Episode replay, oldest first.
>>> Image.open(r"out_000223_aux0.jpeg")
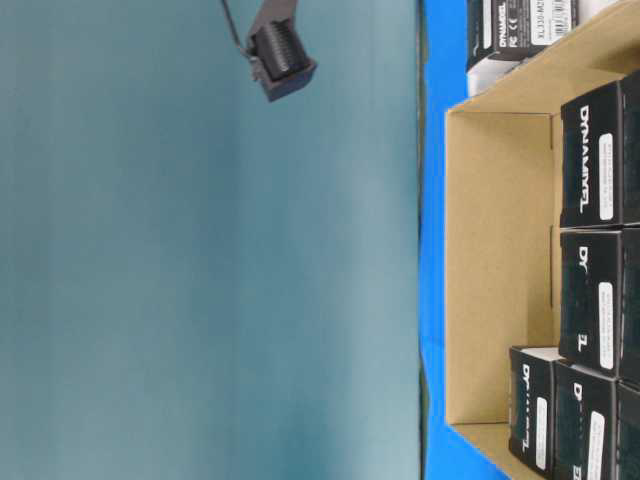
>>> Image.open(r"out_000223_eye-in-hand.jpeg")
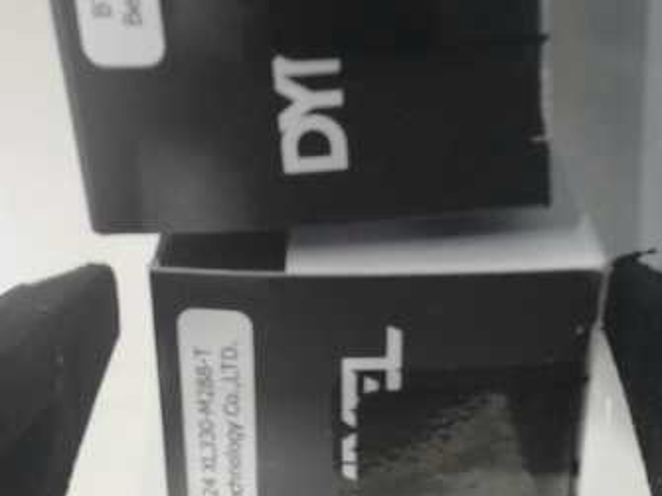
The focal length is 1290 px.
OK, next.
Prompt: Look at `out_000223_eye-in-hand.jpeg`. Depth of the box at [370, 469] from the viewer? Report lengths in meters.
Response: About 0.141 meters.

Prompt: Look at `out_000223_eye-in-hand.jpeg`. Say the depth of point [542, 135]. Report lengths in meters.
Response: About 0.124 meters.

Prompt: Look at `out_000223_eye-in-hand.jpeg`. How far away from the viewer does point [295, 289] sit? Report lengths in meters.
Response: About 0.132 meters.

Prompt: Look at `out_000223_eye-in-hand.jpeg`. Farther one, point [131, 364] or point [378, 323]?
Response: Point [131, 364].

